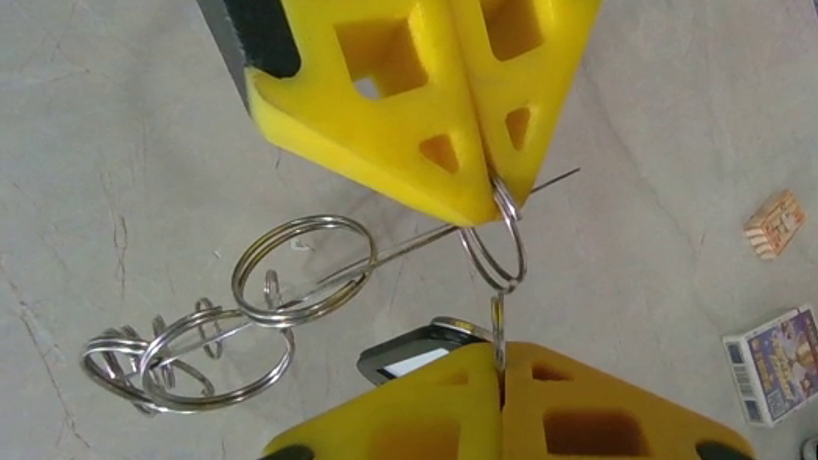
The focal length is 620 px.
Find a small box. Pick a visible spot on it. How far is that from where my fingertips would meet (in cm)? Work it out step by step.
Where the fingertips would meet: at (501, 381), depth ≈ 9.3 cm
Small box: at (778, 362), depth ≈ 41.1 cm
Forward = object depth − fingertip depth = 41.1 − 9.3 = 31.8 cm
Right of the fingertips ≈ 19.1 cm
Down from the fingertips ≈ 10.8 cm
Distance = √(forward² + right² + down²) = √(31.8² + 19.1² + 10.8²) = 38.6 cm
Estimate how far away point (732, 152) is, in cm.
48.5
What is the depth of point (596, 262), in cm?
37.5
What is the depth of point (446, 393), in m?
0.075
